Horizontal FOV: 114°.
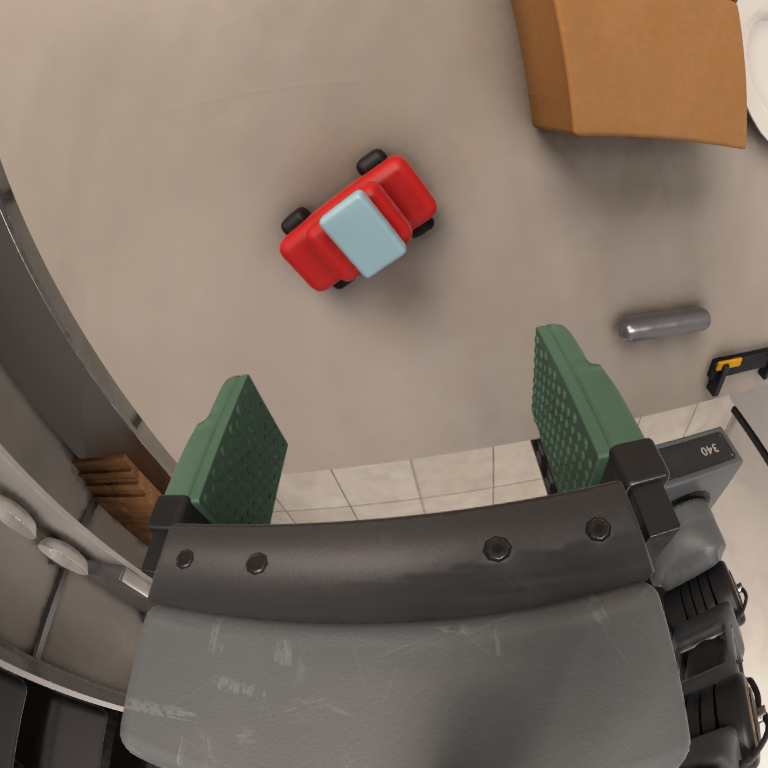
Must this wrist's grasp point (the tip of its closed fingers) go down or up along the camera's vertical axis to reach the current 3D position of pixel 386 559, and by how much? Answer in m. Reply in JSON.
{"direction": "down", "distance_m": 0.026}

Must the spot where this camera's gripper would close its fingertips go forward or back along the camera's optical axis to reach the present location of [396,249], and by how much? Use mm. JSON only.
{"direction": "forward", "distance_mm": 106}

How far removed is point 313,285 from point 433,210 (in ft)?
0.358

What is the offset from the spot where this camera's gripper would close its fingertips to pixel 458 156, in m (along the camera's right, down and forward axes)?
(0.053, -0.179, 0.126)

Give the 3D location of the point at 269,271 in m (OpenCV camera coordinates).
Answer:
(-0.102, -0.100, 0.322)

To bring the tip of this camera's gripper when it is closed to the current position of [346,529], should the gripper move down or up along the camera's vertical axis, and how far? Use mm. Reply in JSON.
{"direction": "down", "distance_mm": 23}

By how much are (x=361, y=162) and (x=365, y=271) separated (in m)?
0.085

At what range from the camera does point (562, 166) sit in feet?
0.839

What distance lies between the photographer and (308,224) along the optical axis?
0.263 metres

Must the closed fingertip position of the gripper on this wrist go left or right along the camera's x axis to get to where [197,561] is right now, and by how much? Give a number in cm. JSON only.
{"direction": "left", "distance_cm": 4.2}

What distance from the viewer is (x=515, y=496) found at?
204.4 centimetres

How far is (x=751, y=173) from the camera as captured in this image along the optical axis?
22.1 cm

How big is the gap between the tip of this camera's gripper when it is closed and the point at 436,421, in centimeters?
31.7

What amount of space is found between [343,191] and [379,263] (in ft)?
0.216

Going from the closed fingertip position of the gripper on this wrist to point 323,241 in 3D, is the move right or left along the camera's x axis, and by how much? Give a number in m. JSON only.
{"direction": "left", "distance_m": 0.045}

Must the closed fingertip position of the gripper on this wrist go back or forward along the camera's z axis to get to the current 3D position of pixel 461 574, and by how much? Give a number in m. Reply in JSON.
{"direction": "back", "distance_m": 0.076}

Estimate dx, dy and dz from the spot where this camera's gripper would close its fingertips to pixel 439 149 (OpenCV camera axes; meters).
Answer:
(0.038, -0.182, 0.123)

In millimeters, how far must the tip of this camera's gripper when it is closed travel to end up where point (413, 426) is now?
319

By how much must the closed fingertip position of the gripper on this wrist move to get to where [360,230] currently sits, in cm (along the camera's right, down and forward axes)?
(-1.9, -10.0, 9.8)

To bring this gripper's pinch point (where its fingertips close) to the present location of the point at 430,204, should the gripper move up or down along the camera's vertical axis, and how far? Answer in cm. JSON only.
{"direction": "up", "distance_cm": 13.1}
